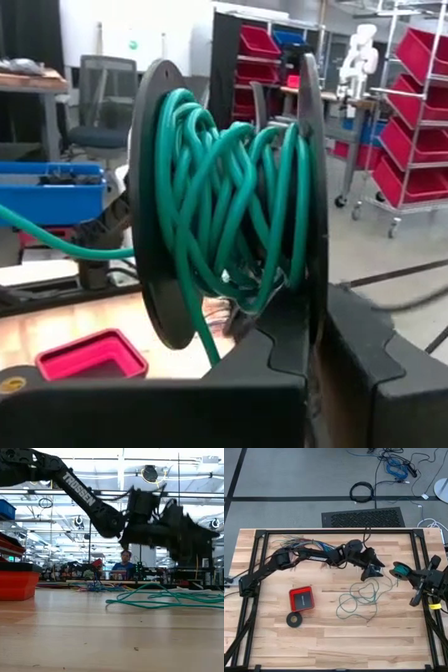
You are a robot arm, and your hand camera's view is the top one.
What depth would a depth sensor at the camera report for the surface at (52, 331)? Give it in meters. -> Roughly 0.70 m
In this photo, does the surface at (426, 81) lie less than 4 m from the point the shot was taken from? -> Yes
From where the camera sits, does the surface at (421, 228) lie nearer than the surface at (31, 377)? -> No
what's the real distance the surface at (301, 29) to the surface at (239, 280)
Give it in meters. -> Roughly 5.33 m
What's the z-distance of the surface at (239, 280) from the camera? Give it in meters. -> Roughly 0.11 m
Depth reading at the surface at (301, 29)? Give it in meters. -> Roughly 4.79 m
